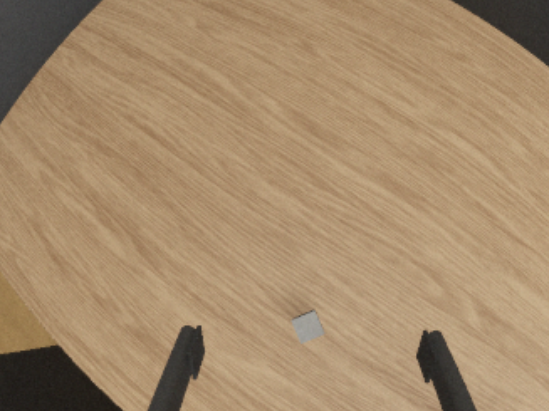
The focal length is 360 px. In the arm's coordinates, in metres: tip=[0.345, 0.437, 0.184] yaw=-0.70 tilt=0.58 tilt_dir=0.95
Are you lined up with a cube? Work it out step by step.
Cube: at (308, 326)
Going straight down, the gripper lands at: (312, 323)
Gap right in the picture ≈ -0.004 m
Gap up in the picture ≈ -0.002 m
Picture right, in the arm's axes = (cos(yaw), sin(yaw)) = (cos(-0.70), sin(-0.70)) = (0.765, -0.644)
Picture up, in the arm's axes = (-sin(yaw), cos(yaw)) = (0.644, 0.765)
Move = gap right × picture right + gap up × picture up = -0.004 × (0.765, -0.644) + (-0.002) × (0.644, 0.765) = (-0.004, 0.001) m
Goal = tip + move = (0.345, 0.437) + (-0.004, 0.001) = (0.341, 0.438) m
Length of the move = √((-0.004)² + 0.001²) = 0.004 m
Lined up (within 0.02 m)? 0.004 < 0.02, so yes
